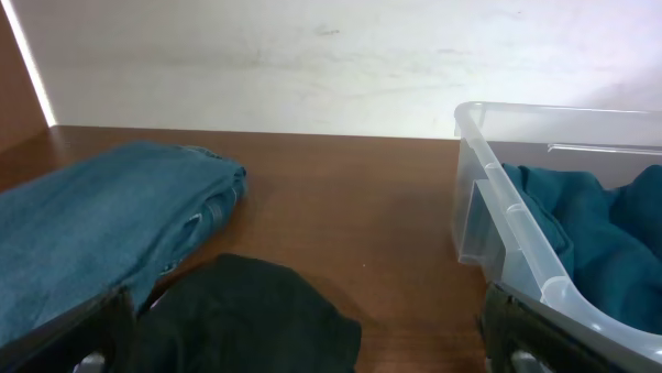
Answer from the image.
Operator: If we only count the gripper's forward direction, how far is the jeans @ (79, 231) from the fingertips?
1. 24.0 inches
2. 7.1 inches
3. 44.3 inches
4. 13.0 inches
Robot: 2.
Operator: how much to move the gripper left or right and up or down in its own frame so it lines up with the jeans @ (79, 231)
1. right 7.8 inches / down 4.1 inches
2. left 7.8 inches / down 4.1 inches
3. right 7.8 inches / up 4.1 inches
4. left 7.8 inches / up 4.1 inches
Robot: 2.
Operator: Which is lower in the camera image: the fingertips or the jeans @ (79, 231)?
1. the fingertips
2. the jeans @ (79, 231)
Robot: 1.
